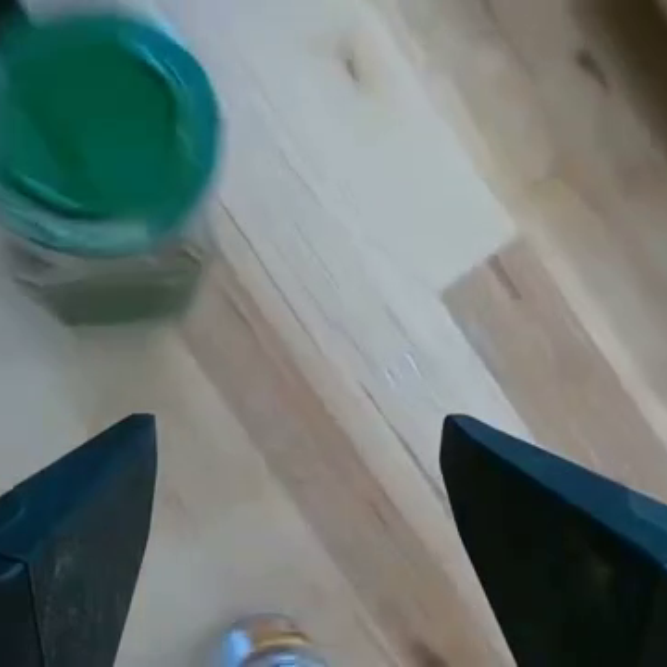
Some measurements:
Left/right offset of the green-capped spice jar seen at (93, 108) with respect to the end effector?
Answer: left by 44 millimeters
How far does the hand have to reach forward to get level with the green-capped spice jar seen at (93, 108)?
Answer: 42 millimeters
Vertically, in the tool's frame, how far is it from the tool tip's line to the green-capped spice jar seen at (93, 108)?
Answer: up by 56 millimeters
